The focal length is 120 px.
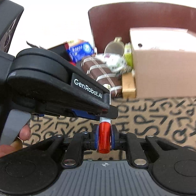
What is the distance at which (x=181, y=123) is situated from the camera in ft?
0.601

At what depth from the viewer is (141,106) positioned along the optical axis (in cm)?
24.7

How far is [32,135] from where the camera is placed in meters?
0.243

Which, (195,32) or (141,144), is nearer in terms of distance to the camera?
(141,144)

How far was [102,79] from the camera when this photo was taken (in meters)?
0.281

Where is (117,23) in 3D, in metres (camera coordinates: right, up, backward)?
(0.075, 0.299, -0.413)

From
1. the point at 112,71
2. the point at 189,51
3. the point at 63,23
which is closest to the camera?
the point at 189,51

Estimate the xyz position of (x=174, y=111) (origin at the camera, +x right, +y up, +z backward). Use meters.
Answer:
(0.157, -0.027, -0.211)

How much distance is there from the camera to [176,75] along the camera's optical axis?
20.2 centimetres

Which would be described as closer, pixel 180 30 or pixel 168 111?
pixel 168 111

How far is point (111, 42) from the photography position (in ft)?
1.402

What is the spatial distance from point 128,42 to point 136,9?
14.9 centimetres

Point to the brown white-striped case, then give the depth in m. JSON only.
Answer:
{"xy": [101, 72], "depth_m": 0.292}

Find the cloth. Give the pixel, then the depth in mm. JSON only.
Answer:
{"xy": [174, 122], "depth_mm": 189}

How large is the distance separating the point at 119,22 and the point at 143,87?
1.072 ft

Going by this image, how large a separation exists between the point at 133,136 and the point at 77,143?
4.3 centimetres

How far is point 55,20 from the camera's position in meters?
0.457

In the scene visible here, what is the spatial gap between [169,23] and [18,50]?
31.77 inches

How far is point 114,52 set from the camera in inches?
17.41
